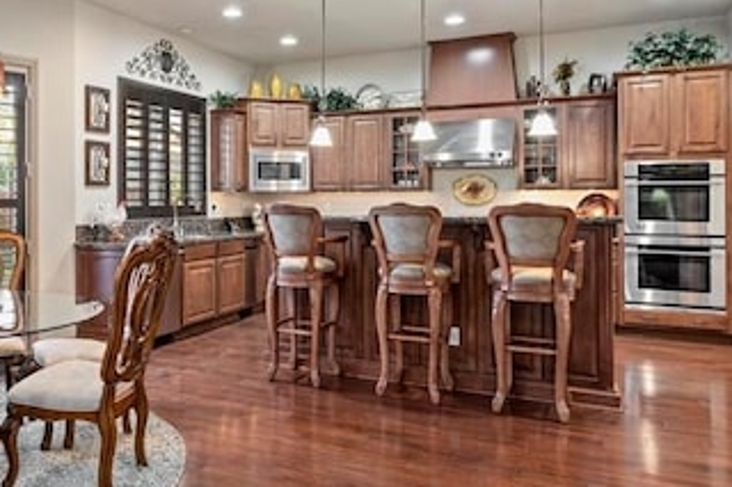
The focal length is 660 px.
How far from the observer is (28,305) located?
306cm

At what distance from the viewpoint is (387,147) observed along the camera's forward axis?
25.4ft

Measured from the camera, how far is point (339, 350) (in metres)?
4.90

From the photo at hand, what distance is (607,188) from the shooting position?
7086mm

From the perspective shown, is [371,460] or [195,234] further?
[195,234]

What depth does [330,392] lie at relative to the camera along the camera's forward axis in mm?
4465

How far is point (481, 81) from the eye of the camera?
7.27 metres

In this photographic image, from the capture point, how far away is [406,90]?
790cm

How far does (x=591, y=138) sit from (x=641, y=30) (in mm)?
1239

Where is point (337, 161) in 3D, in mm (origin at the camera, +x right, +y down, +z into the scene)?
(-382, -987, 7861)

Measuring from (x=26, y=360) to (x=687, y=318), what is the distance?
5.49 metres

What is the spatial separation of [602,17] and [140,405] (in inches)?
229

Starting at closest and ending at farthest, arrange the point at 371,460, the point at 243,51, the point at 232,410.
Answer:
1. the point at 371,460
2. the point at 232,410
3. the point at 243,51

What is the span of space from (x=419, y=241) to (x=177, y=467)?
2.00m

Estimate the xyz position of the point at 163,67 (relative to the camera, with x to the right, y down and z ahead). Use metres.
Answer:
(-2.09, -1.82, 6.46)

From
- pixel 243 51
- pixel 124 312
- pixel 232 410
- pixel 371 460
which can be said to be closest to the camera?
pixel 124 312

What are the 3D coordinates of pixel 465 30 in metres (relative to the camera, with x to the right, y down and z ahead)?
(0.98, -2.22, 7.05)

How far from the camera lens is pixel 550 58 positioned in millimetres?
7415

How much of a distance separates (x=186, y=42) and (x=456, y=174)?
3.34 meters

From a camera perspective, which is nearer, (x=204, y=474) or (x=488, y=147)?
(x=204, y=474)

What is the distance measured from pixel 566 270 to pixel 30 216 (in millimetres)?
3918

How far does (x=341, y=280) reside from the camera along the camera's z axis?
4852 millimetres

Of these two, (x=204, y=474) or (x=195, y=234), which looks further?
(x=195, y=234)
